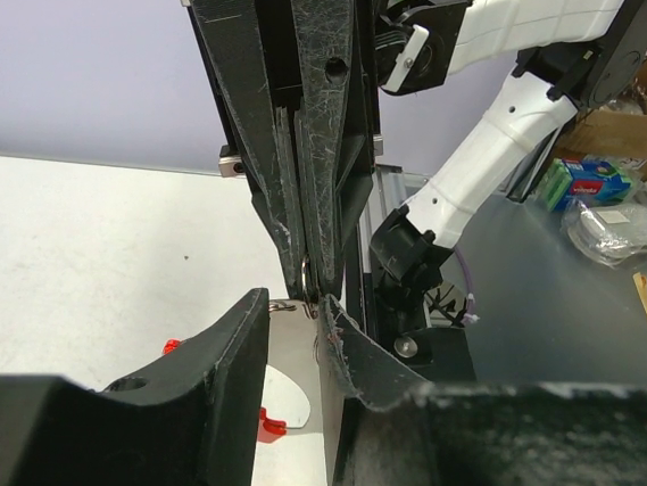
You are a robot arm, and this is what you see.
The nearer to the camera, of the point at (x=370, y=422) and the point at (x=390, y=136), is the point at (x=370, y=422).
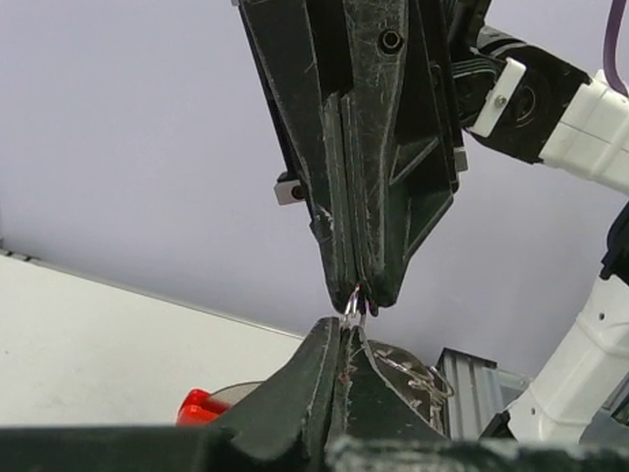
The nearer to the camera, of the point at (x=426, y=65) and the point at (x=131, y=231), is the point at (x=426, y=65).
